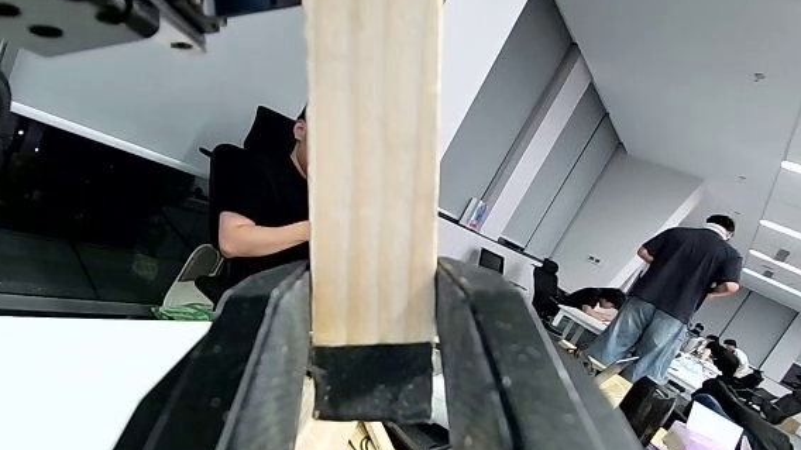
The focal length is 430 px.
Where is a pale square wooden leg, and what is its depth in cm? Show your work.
Pixel: (365, 93)
Edge pixels: (309, 150), (437, 150)
Apparent size = 437 − 309 = 128 px
Real size ≈ 2.9 cm
Depth = focal length × real size ÷ apparent size = 430 × 2.9 ÷ 128 = 9.7 cm
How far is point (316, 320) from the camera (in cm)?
10.1
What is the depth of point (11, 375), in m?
0.41
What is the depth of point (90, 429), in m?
0.40
